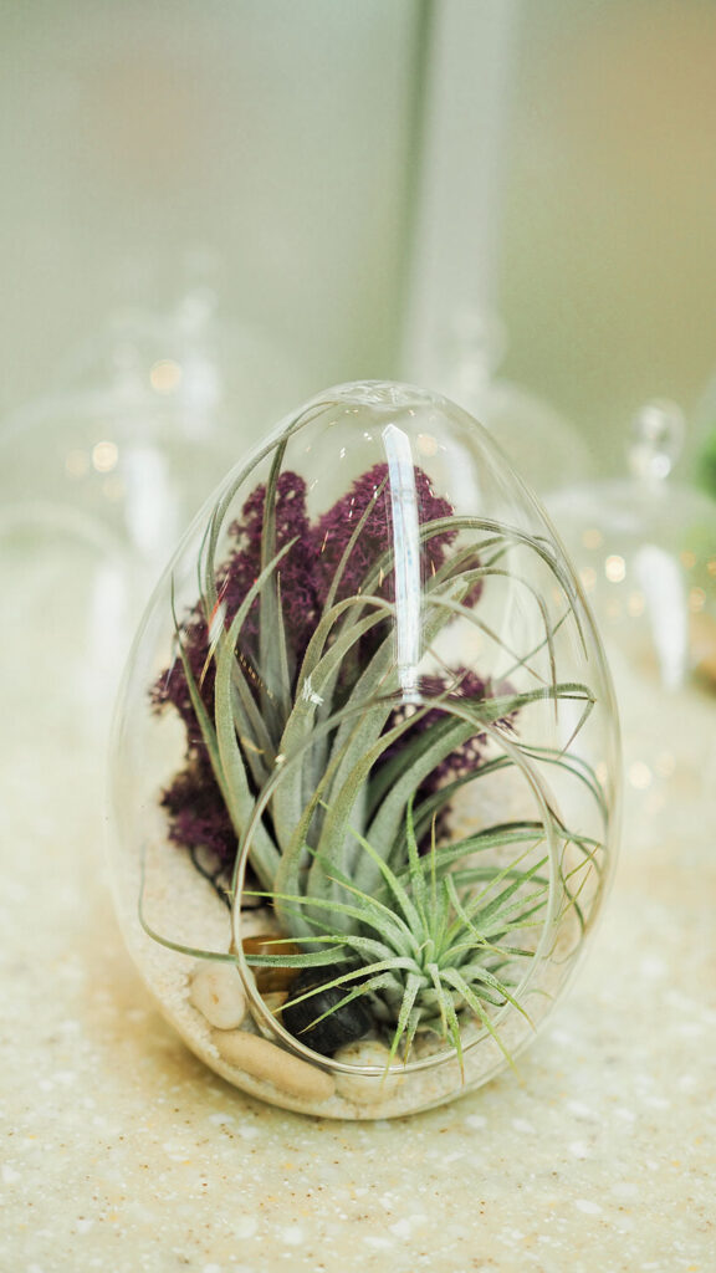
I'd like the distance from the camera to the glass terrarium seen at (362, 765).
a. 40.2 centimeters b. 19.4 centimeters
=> a.
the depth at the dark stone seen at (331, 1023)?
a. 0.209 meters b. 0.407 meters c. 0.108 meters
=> b.
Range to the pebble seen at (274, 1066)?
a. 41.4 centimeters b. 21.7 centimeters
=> a.
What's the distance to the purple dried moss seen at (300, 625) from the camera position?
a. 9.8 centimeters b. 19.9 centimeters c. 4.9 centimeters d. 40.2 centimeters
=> d.
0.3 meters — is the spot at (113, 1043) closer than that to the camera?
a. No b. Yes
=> a.
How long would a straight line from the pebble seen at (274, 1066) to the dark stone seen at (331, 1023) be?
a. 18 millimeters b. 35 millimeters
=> a.
